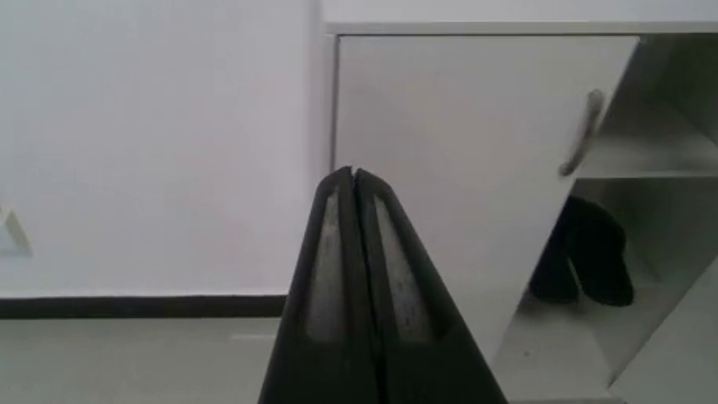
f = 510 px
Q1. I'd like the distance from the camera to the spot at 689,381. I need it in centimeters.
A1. Estimated at 69.7 centimeters.

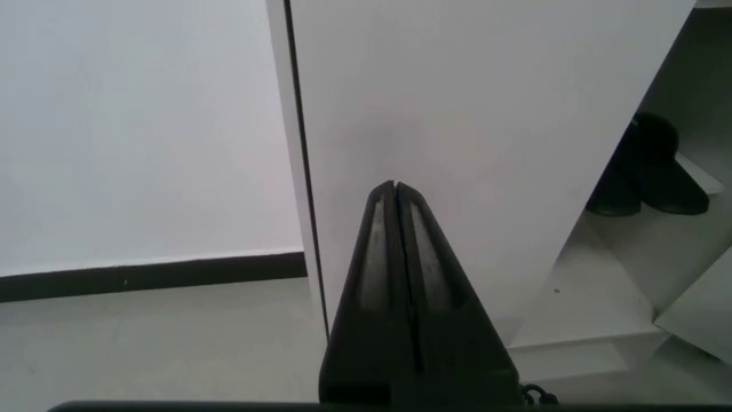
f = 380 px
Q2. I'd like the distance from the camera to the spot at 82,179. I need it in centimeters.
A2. Estimated at 51.2 centimeters.

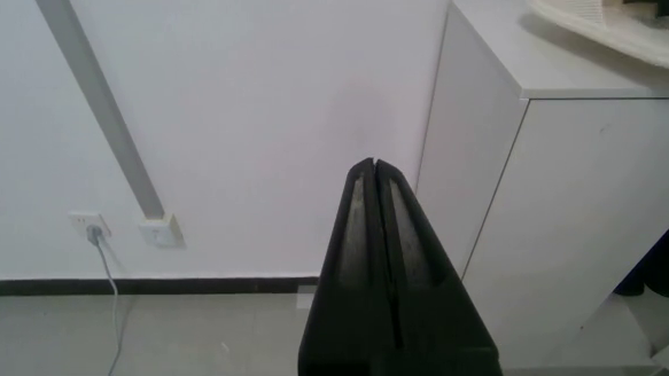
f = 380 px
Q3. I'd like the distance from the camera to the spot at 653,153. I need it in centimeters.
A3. Estimated at 33.5 centimeters.

